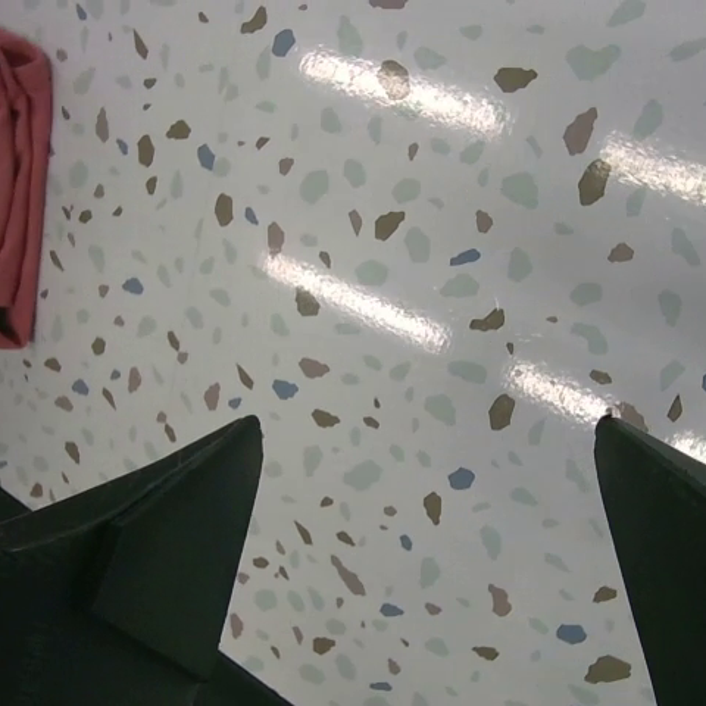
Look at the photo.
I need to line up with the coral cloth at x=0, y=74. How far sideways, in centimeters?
28.7 to the left
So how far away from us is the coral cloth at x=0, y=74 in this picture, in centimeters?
38.2
